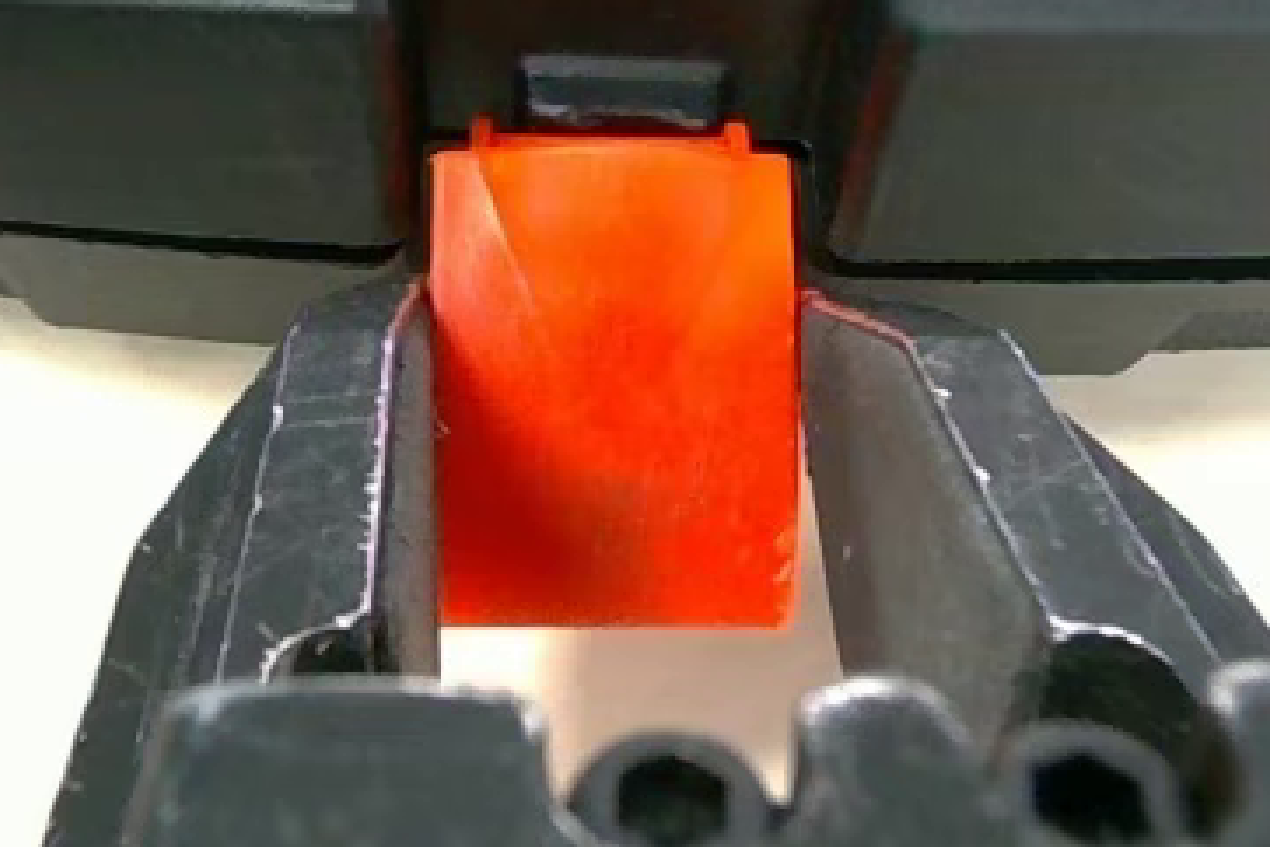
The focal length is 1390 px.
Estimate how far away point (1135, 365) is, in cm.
14.0
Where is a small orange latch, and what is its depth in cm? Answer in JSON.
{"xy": [617, 309], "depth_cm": 10.0}
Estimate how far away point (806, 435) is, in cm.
10.0
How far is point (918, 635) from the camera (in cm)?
7.4
